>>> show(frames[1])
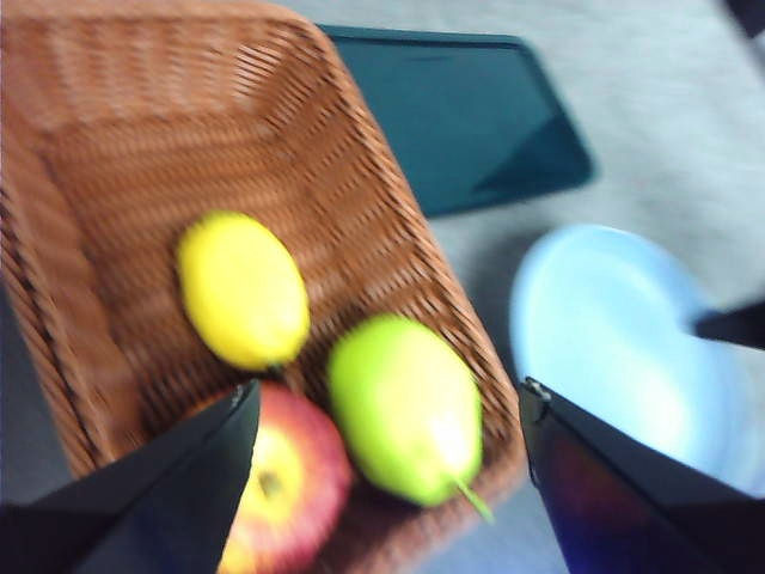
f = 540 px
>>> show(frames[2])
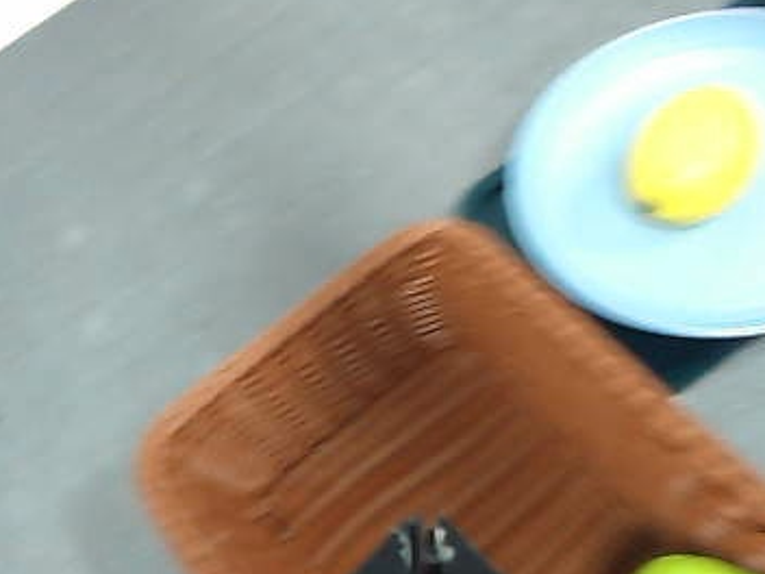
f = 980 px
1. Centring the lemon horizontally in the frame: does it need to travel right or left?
left
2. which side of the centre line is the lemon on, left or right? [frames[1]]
left
